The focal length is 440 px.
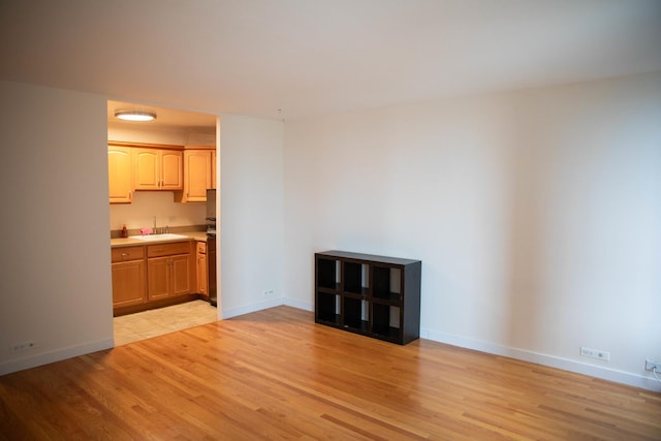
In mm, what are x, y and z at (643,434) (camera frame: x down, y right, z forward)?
(1376, 2018, 2842)

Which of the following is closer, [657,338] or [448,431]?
[448,431]

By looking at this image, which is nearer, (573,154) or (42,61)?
(42,61)

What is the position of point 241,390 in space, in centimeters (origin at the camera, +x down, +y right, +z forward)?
(134, -70, 348)

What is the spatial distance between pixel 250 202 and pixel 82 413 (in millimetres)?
3036

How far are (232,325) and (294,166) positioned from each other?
2.17m

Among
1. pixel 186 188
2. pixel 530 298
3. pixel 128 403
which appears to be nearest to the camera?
pixel 128 403

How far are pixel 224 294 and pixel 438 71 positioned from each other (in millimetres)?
3534

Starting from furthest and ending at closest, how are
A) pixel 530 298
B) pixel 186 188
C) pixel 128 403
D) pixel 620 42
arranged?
pixel 186 188 → pixel 530 298 → pixel 128 403 → pixel 620 42

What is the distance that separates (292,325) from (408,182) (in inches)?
83.2

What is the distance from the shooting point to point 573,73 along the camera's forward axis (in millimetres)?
3438

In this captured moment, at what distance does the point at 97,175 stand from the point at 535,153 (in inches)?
160

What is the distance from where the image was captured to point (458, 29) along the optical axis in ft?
8.21

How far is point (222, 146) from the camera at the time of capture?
17.2 feet

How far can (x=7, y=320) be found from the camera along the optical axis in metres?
3.74

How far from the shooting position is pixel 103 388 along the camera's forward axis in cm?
350

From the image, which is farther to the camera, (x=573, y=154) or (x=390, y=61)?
(x=573, y=154)

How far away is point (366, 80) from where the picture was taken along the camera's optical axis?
3.65m

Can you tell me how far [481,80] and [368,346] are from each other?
273 centimetres

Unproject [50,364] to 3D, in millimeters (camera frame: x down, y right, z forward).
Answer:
(1291, -2522, 3971)

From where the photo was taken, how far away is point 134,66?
10.6 feet

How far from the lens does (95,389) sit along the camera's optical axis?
11.4 ft

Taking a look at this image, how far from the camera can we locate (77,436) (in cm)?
283
